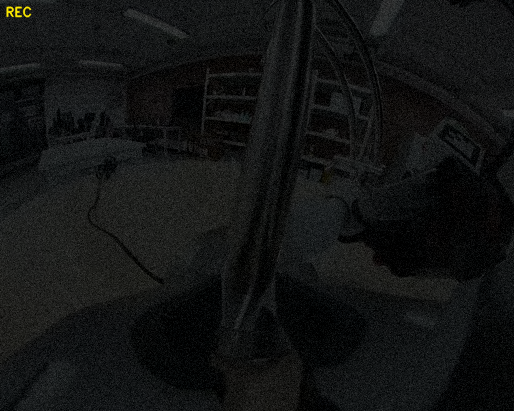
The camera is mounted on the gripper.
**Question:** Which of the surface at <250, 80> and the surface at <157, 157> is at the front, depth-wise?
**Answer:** the surface at <250, 80>

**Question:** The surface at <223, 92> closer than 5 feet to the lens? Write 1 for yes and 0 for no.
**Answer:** 0

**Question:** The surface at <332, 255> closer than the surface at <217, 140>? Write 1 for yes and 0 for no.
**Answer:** 1

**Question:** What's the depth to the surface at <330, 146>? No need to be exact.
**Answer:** approx. 9 feet

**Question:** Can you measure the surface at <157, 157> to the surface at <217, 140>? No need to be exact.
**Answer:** approx. 6 feet

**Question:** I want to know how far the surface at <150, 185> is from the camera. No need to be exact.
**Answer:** approx. 1 foot

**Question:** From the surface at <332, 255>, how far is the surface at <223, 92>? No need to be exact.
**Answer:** approx. 13 feet

